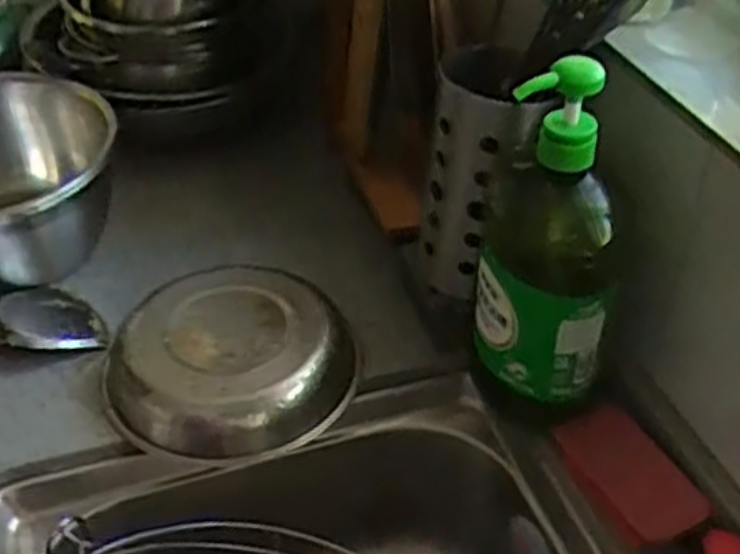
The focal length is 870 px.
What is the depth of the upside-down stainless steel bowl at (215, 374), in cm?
69.7
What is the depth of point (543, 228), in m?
0.543
